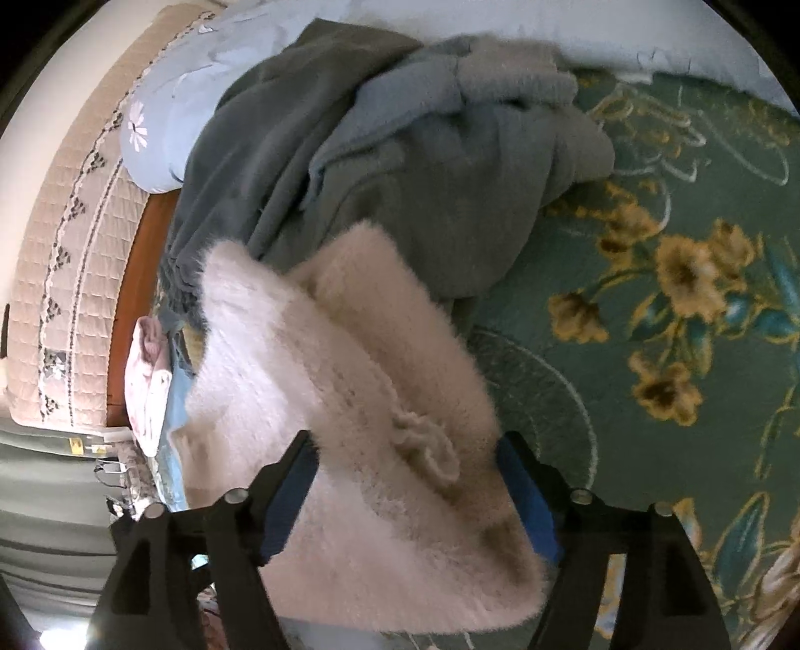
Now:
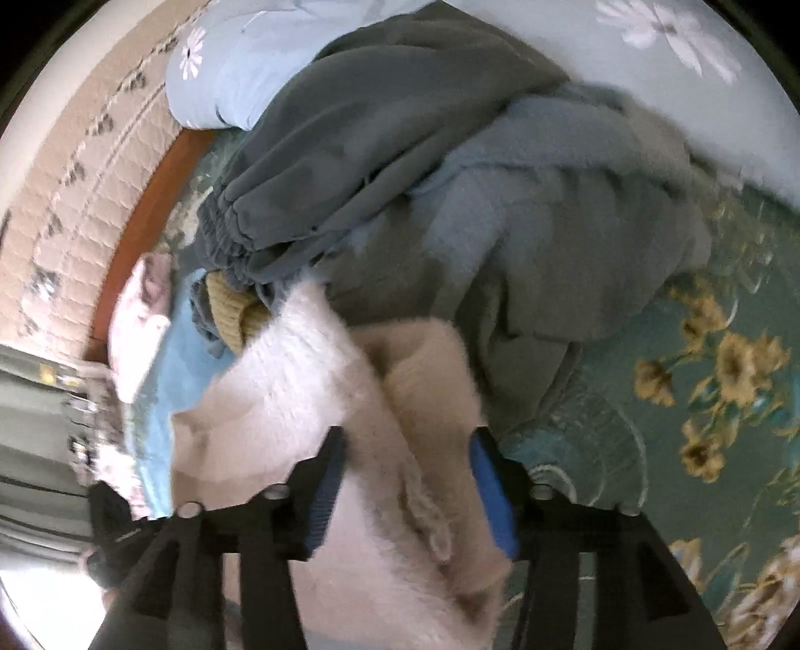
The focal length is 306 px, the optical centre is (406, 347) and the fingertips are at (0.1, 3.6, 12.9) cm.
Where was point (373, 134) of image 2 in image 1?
[254, 169]
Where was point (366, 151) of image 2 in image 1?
[251, 186]
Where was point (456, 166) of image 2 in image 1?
[314, 172]
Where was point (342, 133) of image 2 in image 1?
[236, 176]
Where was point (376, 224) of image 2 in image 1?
[277, 247]
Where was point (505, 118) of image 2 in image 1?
[351, 109]
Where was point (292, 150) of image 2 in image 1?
[205, 203]
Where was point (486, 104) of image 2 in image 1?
[329, 105]
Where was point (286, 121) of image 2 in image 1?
[198, 179]
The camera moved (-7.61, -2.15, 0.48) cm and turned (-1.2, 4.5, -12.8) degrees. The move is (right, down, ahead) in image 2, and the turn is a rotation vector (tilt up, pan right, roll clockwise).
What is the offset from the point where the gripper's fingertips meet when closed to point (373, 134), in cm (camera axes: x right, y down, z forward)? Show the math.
Same point in image 1: (254, 169)
Lens distortion: too large to triangulate
Estimated depth ~ 17.3 cm
Right of the camera ~ -2.3 cm
Down from the camera ~ -14.7 cm
Offset = (right, down, depth) - fingertips = (-2.3, -14.7, 17.3) - (0.1, 3.6, 12.9) = (-2.4, -18.3, 4.4) cm
Between the fingers? no
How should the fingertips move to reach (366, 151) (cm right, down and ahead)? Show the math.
Same point in image 1: (251, 186)
Lens distortion: too large to triangulate
Estimated depth ~ 17.8 cm
Right of the camera ~ -2.8 cm
Down from the camera ~ -13.5 cm
Offset = (right, down, depth) - fingertips = (-2.8, -13.5, 17.8) - (0.1, 3.6, 12.9) = (-2.9, -17.1, 4.9) cm
Between the fingers? no
